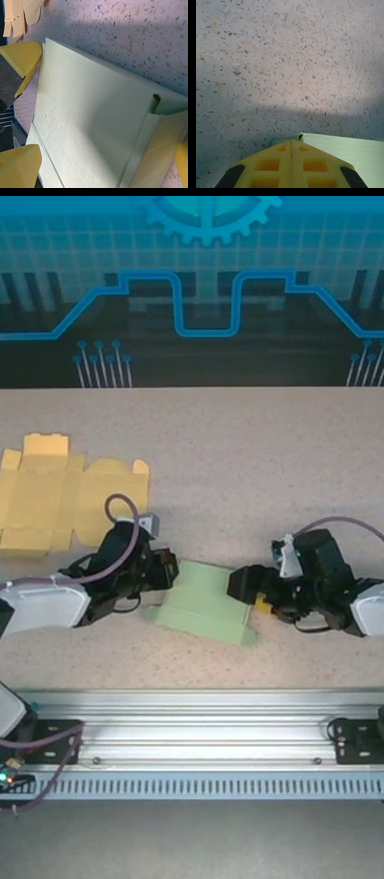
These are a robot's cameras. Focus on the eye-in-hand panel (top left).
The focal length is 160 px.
Does pointing the jaws straight at the shared green paper box @ x=96, y=128 require an upward or a downward shift in the gripper camera image?
Answer:
up
